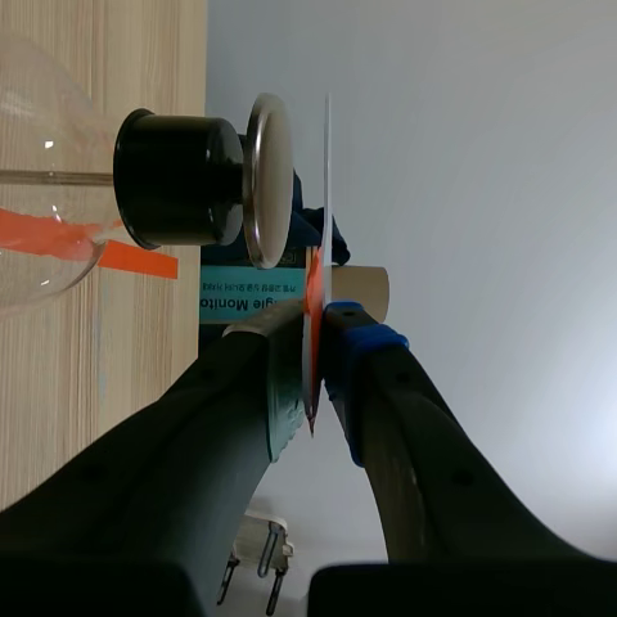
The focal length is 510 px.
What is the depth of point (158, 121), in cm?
13.2
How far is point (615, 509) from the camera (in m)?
2.076
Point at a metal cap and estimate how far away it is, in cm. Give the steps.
Position in the image: (266, 153)
Opposite edges: (267, 94), (267, 268)
Apparent span = 268 - 94 = 174 px
Physical span ≈ 4.7 cm
Distance from the camera = focal length · physical span / apparent span = 510 · 4.7 / 174 = 13.8 cm
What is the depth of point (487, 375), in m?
1.530
